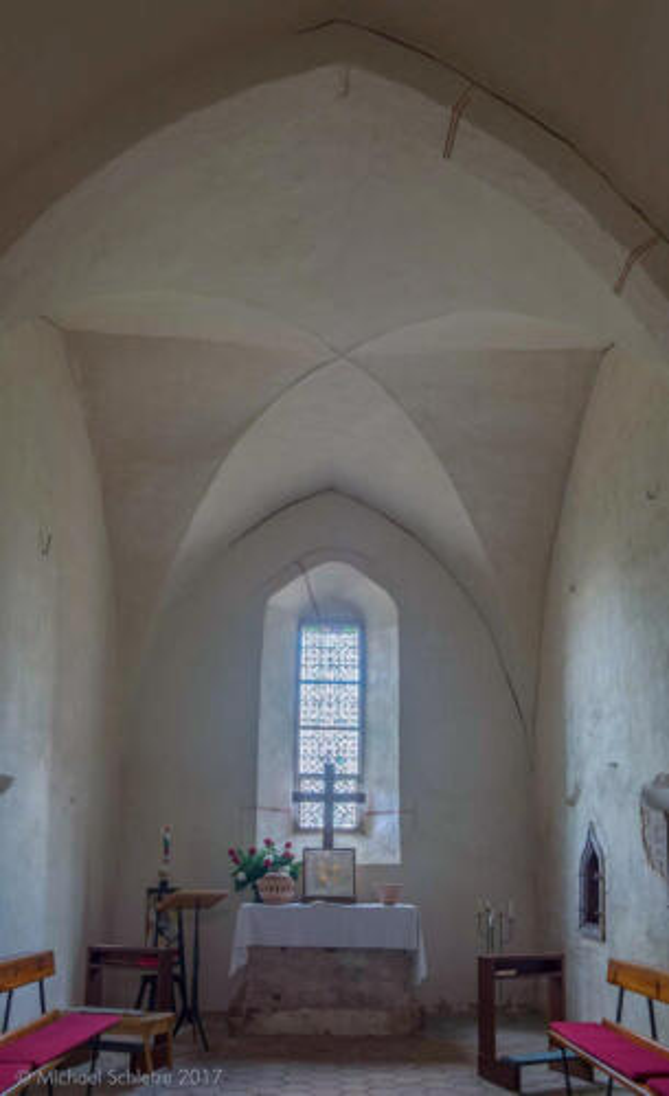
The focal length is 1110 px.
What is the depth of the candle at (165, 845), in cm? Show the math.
Edges: (167, 826), (165, 865)
Real span ≈ 31.8 cm
Span in pixels = √((167 - 165)² + (865 - 826)²) = 39 px
Distance = focal length · real span / span in pixels = 1110 · 31.8 / 39 = 905.1 cm
